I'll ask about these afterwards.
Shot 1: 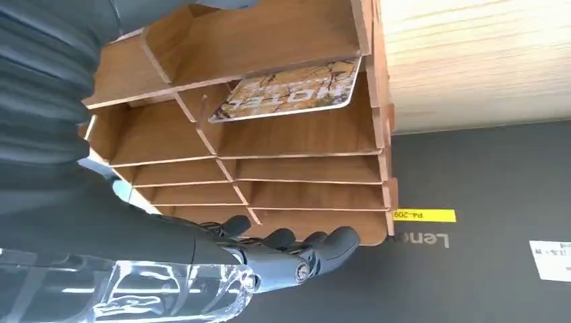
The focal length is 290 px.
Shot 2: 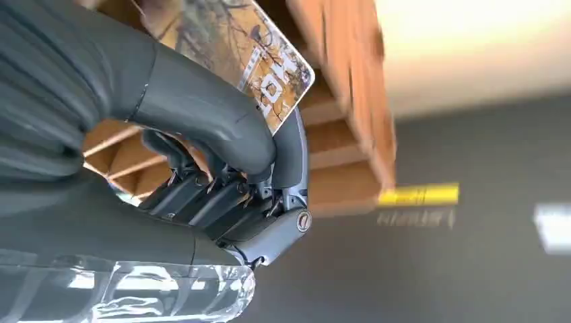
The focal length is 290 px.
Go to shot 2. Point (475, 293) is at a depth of 7.6 inches.
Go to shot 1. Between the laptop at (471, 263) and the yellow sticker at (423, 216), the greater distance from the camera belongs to the yellow sticker.
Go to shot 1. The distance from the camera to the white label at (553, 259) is 7.6 inches.
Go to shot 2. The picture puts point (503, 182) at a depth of 9.2 inches.
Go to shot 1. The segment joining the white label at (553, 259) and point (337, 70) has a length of 8.2 inches.
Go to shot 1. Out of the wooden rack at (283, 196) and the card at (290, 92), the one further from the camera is the wooden rack.
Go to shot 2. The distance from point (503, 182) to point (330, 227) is 5.8 inches.
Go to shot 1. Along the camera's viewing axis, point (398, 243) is 9.4 inches out.
